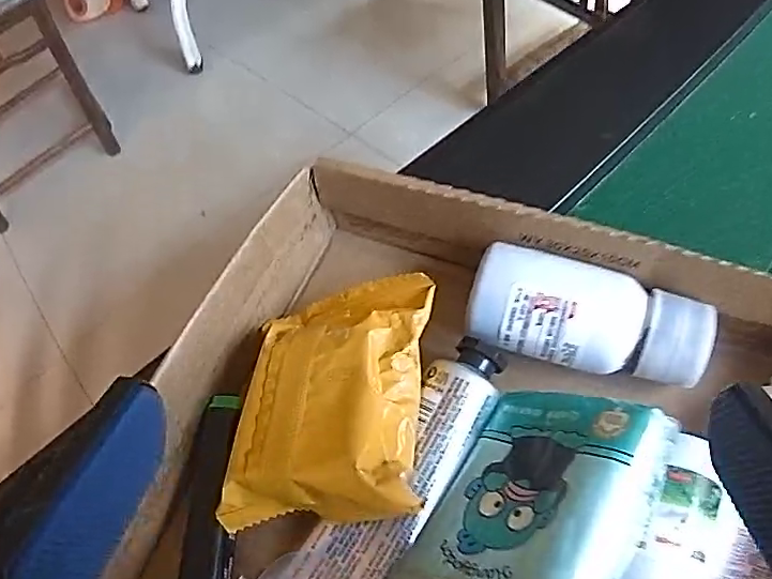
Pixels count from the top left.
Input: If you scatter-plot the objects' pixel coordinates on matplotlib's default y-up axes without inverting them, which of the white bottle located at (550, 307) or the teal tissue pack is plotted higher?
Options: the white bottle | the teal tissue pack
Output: the teal tissue pack
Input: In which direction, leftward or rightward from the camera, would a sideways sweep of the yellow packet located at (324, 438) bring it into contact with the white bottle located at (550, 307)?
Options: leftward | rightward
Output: rightward
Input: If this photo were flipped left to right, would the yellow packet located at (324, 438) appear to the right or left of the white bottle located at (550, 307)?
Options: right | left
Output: right
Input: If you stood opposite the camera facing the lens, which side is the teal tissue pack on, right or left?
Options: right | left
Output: left
